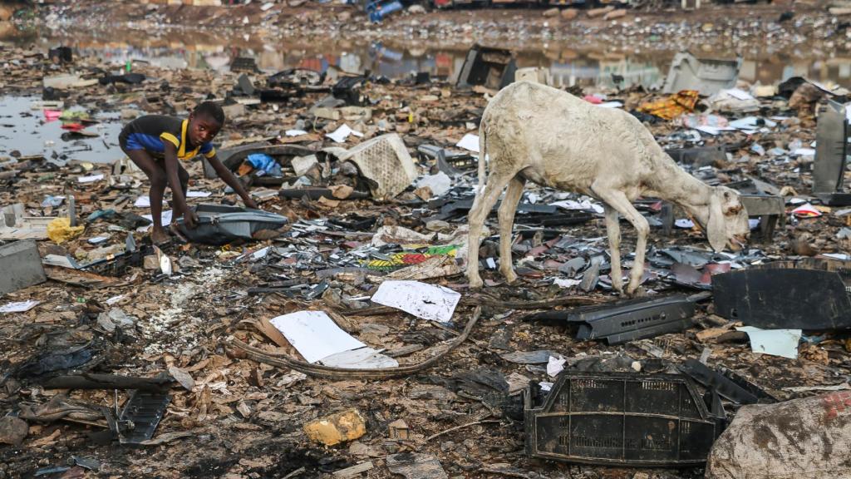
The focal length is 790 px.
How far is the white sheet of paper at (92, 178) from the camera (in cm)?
1003.9
